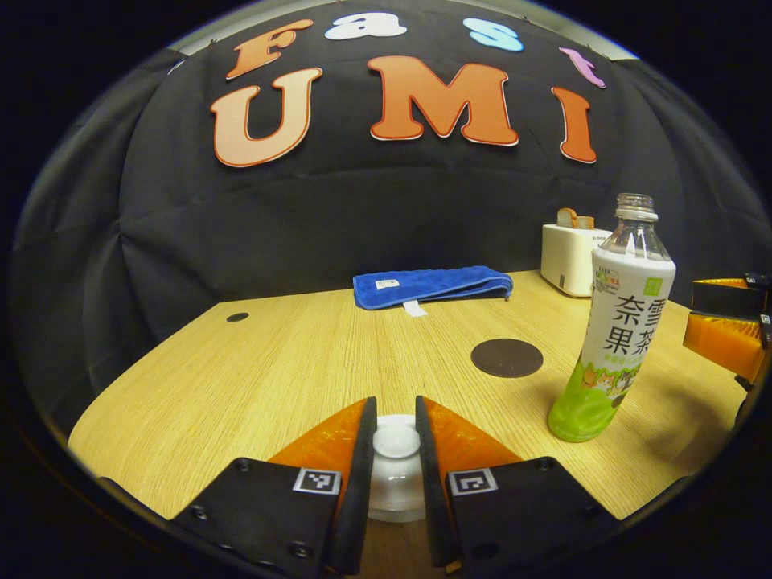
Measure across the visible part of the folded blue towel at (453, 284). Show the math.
Physical size ~ 36.6 cm
Edge pixels: (354, 293), (511, 279)
Size in pixels = sqrt((511 - 354)**2 + (293 - 279)**2) = 158 px
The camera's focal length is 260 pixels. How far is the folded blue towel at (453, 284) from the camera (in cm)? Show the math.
Distance from the camera = focal length * physical size / size in pixels = 260 * 36.6 / 158 = 60.2 cm
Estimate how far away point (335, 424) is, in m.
0.116
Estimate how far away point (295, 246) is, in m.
0.616
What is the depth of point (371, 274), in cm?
65.8
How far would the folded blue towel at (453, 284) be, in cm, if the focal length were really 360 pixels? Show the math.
Distance from the camera = focal length * physical size / size in pixels = 360 * 36.6 / 158 = 83.4 cm
